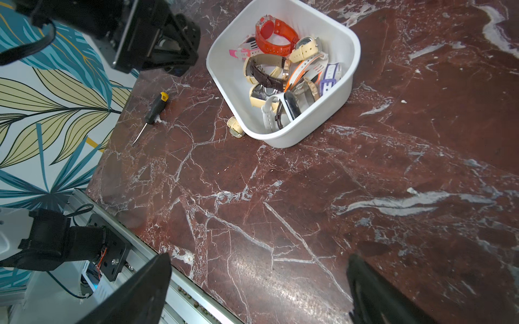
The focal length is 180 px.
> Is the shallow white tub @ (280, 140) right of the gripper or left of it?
right
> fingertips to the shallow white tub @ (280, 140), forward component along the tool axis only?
15.4 cm
